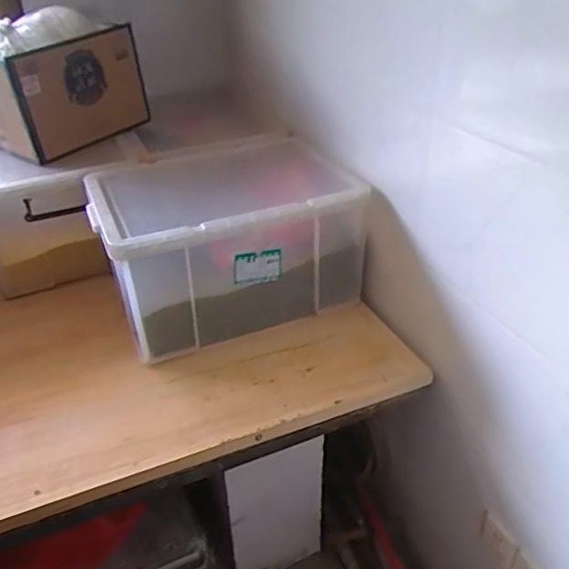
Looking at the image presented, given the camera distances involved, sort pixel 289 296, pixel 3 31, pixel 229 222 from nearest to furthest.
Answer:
pixel 229 222 < pixel 289 296 < pixel 3 31

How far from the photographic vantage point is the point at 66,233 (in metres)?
1.47

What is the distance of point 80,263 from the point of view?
152.1 cm

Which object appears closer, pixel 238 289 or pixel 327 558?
pixel 238 289

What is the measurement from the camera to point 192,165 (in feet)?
4.97

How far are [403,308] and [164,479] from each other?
0.69 metres

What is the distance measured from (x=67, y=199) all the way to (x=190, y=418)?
0.65m

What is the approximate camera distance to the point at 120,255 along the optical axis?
1101mm

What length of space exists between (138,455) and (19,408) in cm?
30.2

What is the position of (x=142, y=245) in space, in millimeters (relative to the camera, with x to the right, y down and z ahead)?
(-278, -76, 1110)

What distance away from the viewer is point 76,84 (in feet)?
4.91

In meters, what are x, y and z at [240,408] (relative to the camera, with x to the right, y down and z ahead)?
(-0.089, 0.249, 1.140)

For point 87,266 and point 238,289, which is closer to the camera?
point 238,289

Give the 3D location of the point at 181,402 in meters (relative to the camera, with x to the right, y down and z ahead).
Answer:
(-0.214, 0.245, 1.174)

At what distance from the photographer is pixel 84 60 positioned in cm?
156.2

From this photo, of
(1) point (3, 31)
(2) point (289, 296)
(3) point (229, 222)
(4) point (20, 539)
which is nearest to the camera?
(4) point (20, 539)

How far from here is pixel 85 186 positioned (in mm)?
1399

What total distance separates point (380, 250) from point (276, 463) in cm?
57.0

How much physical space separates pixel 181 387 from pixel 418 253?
2.001ft

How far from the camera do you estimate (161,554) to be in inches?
50.03

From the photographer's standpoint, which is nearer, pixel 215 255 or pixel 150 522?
pixel 215 255

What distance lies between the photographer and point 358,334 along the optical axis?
138.8cm

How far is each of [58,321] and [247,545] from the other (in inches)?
28.97
